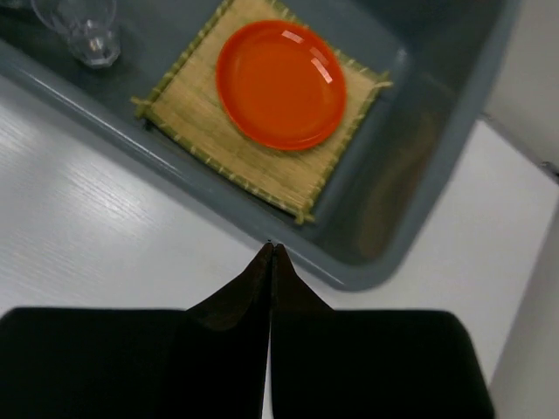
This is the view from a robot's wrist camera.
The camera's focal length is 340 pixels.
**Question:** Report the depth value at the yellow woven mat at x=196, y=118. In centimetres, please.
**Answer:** 37.3 centimetres

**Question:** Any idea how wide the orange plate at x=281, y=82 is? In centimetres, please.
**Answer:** 15.7 centimetres

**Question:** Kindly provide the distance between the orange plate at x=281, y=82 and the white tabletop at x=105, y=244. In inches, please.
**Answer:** 10.4 inches

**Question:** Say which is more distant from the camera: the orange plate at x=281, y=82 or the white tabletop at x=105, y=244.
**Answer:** the orange plate

